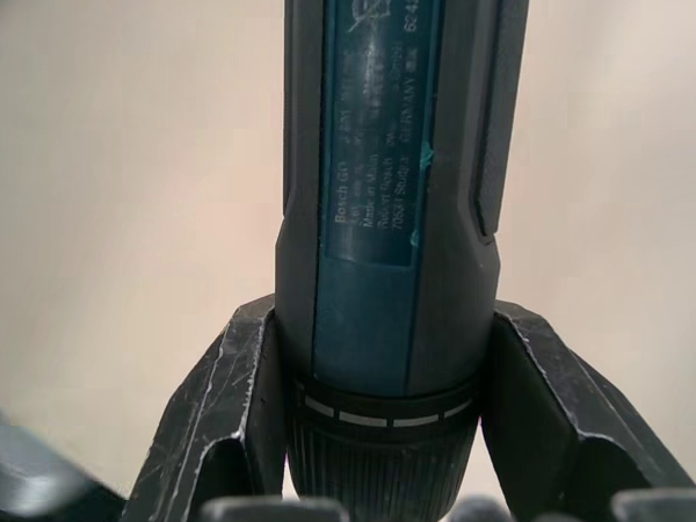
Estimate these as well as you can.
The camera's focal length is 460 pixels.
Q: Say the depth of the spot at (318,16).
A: 6.1 centimetres or so.
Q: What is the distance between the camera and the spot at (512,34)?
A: Approximately 6.2 centimetres.
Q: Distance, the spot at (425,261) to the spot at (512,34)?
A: Roughly 3.3 centimetres in a straight line.
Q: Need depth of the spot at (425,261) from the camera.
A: Somewhere near 6.5 centimetres.
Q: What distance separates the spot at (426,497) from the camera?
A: Around 8.2 centimetres.
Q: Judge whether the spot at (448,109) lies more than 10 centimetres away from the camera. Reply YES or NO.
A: NO.
